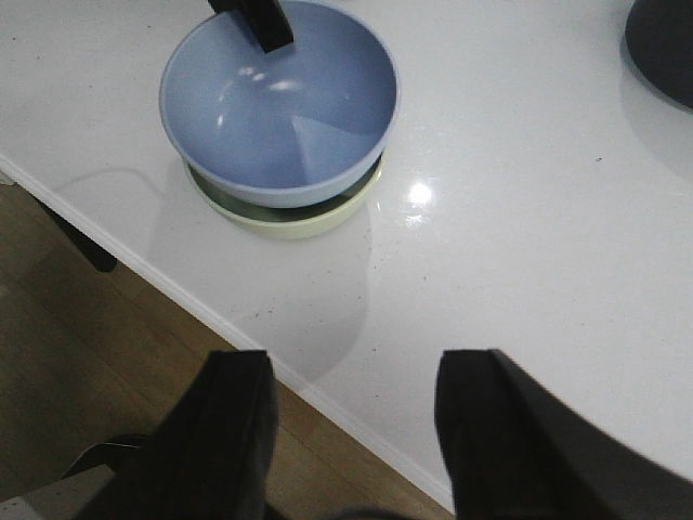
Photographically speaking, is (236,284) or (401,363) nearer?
(401,363)

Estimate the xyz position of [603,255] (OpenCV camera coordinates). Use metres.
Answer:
(0.182, 0.005, 0.376)

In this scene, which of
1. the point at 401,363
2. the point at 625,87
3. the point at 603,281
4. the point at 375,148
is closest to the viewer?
the point at 375,148

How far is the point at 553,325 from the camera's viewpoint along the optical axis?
353mm

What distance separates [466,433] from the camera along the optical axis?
3.51 inches

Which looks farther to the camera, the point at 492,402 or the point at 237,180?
the point at 237,180

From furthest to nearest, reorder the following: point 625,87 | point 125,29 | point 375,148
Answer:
1. point 125,29
2. point 625,87
3. point 375,148

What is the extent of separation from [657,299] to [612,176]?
100mm

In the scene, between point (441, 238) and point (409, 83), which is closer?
point (441, 238)

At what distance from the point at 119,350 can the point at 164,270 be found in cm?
87.0

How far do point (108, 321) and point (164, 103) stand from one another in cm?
99.0

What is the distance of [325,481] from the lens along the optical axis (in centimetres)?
99.4

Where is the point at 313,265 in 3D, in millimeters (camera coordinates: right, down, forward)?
(-21, 13, 375)

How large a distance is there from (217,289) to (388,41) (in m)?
0.27

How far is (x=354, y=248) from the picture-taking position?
1.248ft

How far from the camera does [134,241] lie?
0.39 m

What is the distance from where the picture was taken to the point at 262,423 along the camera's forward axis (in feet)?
0.32

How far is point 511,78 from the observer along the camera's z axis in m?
0.45

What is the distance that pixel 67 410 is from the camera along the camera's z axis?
3.577ft

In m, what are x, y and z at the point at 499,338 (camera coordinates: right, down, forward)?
(0.102, 0.059, 0.349)

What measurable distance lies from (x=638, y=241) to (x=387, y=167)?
0.613 feet

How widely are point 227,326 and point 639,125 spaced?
1.162 ft

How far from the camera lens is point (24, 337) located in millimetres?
1160
